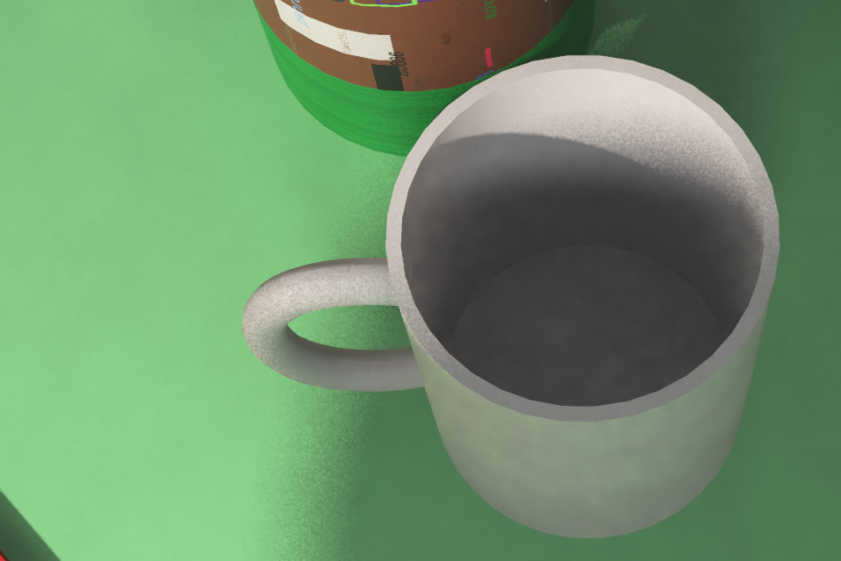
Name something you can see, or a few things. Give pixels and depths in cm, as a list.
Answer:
- mug (561,292): 47.6 cm

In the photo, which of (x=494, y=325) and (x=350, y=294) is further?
(x=494, y=325)

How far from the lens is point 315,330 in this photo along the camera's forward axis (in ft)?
1.584

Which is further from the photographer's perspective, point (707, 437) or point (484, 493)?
point (484, 493)

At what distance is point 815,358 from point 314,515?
129 mm

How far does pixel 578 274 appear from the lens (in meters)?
0.477

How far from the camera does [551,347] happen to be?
0.471 metres

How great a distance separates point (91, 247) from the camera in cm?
49.6

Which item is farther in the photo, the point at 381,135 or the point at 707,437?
the point at 381,135

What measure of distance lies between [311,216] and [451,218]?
0.258 feet

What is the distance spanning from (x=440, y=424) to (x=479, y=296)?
0.164 ft

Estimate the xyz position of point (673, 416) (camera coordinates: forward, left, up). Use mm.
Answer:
(372, -49, -27)

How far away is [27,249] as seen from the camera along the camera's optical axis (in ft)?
1.634

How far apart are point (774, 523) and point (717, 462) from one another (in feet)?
0.077

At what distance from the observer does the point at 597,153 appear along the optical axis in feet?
1.395

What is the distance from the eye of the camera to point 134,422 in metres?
0.479

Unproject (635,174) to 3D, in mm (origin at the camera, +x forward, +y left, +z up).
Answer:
(431, -49, 24)

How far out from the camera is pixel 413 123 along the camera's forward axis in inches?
18.75
